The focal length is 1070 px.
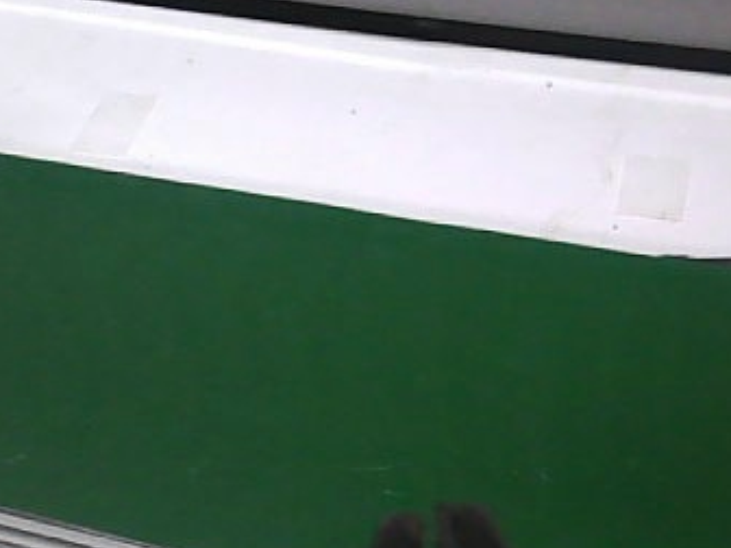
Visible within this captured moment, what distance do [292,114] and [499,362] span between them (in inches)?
9.64

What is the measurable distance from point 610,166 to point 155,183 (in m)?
0.214

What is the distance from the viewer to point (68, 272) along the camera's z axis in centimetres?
40.1

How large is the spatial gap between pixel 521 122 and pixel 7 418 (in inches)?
11.29

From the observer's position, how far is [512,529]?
0.313 meters

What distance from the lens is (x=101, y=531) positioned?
329 mm

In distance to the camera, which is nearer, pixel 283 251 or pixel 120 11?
pixel 283 251

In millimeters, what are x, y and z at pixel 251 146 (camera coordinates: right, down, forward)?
(-57, -63, 541)

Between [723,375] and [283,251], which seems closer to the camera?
[723,375]

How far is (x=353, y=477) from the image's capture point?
1.083 feet

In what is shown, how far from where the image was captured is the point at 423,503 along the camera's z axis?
322mm

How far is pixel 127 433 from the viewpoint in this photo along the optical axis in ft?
1.151

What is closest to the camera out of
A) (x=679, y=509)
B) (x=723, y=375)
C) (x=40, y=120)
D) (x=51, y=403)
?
(x=679, y=509)

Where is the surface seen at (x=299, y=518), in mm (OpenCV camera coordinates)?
(-20, 74, 323)

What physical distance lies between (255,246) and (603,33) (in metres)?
0.253

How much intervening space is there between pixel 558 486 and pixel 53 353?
0.179 metres

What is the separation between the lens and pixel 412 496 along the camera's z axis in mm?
324

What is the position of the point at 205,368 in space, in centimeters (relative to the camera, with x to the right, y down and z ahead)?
(-5.4, 3.2, 36.5)

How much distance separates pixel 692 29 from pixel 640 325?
9.41 inches

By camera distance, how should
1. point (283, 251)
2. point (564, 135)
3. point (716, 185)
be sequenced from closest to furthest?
point (283, 251)
point (716, 185)
point (564, 135)

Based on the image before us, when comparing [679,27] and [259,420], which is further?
[679,27]

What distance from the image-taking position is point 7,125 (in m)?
0.571

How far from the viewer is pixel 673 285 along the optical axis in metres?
0.364
